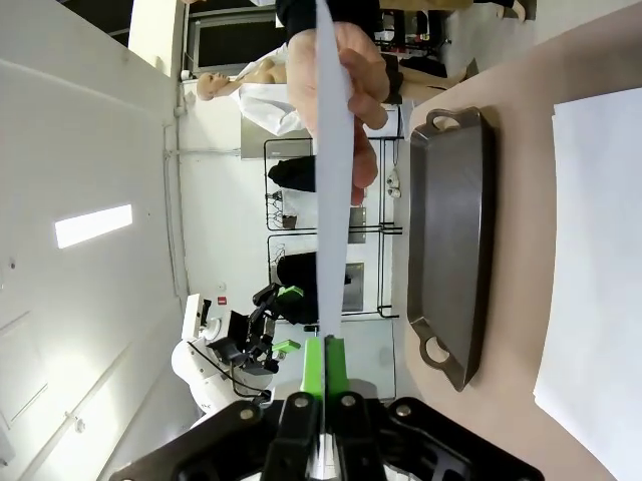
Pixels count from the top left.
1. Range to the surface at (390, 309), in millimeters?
Approximately 4366 millimeters.
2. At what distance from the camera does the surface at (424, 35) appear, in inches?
Its depth is about 83.0 inches.
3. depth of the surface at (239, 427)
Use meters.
It's about 0.088 meters away.
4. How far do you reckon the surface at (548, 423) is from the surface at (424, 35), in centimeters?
About 249.0 centimeters.
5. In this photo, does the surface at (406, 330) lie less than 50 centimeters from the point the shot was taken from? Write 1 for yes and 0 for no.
0
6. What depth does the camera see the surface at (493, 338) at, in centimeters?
Depth: 42.9 centimeters.
